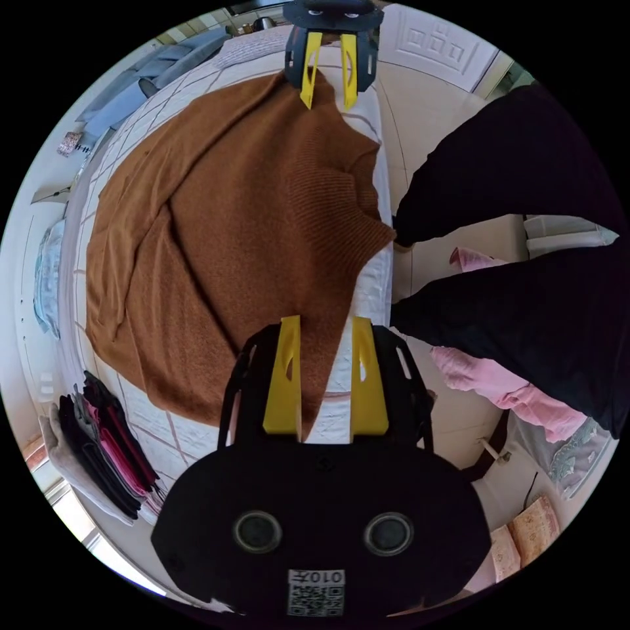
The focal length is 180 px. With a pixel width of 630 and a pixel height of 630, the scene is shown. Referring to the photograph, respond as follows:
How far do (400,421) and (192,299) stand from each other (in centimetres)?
22.5

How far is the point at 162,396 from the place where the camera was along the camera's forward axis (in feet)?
0.673

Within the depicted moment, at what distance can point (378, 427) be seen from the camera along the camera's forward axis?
2.47 inches

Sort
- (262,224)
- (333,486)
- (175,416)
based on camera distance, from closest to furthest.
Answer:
1. (333,486)
2. (262,224)
3. (175,416)

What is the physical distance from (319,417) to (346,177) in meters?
0.268

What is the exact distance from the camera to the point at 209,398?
0.667 ft

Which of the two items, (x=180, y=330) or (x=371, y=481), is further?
(x=180, y=330)

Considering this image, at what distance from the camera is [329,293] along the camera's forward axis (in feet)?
0.553

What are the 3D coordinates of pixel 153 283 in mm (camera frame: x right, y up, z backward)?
(-221, 53, -187)

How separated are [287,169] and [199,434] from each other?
1.288 ft

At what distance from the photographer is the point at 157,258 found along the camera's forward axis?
18.0 cm

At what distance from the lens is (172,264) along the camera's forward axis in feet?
0.603

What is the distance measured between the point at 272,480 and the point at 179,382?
0.814 ft

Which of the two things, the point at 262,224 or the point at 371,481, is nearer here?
the point at 371,481

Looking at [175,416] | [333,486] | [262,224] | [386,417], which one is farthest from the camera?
[175,416]

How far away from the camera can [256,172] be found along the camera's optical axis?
155 millimetres

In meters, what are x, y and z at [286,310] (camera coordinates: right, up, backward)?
(-0.030, 0.011, -0.179)

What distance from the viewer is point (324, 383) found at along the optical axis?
0.614 ft

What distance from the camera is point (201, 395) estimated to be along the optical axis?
204 mm

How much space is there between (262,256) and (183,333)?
138 millimetres

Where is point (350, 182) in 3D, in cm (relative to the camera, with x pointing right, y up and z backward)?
(3.3, 13.7, -14.9)

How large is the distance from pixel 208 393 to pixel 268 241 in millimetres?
196

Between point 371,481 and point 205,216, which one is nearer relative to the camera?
point 371,481
